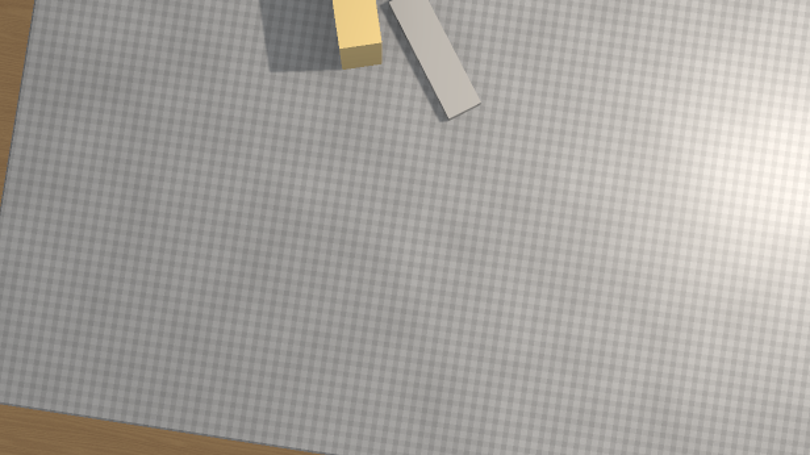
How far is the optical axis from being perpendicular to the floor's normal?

About 84 degrees.

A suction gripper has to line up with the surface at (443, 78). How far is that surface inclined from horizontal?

About 0 degrees.

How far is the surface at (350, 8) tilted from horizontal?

About 0 degrees.

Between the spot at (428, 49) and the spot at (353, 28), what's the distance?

About 3.4 inches.

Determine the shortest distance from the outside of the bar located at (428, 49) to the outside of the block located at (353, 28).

About 0.5 inches.

